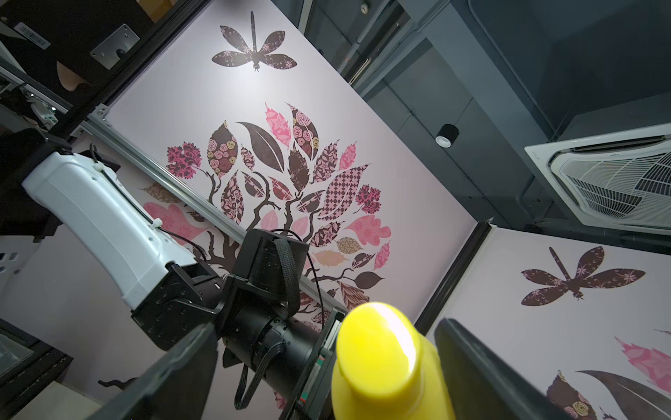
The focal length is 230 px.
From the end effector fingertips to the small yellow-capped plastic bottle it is 3.1 cm.
